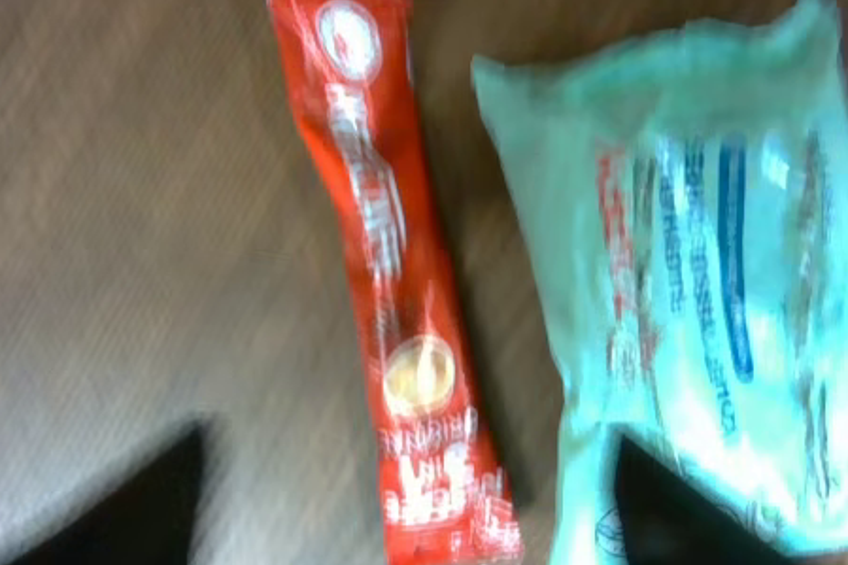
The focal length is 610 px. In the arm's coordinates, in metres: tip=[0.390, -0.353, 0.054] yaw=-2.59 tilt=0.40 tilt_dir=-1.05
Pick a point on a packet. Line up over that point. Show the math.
Packet: pixel (675, 140)
Going straight down, the gripper lands at: (405, 363)
Error right in the picture ≈ 0.054 m
Error up in the picture ≈ 0.051 m
Picture right, in the arm's axes = (cos(yaw), sin(yaw)) = (cos(-2.59), sin(-2.59)) = (-0.852, -0.524)
Picture up, in the arm's axes = (-sin(yaw), cos(yaw)) = (0.524, -0.852)
Move = error right × picture right + error up × picture up = 0.054 × (-0.852, -0.524) + 0.051 × (0.524, -0.852) = (-0.019, -0.072) m
Target = tip + move = (0.390, -0.353) + (-0.019, -0.072) = (0.371, -0.425) m
Length of the move = √((-0.019)² + (-0.072)²) = 0.074 m
Lined up before moving (within 0.02 m)? 0.074 ≥ 0.02, so no
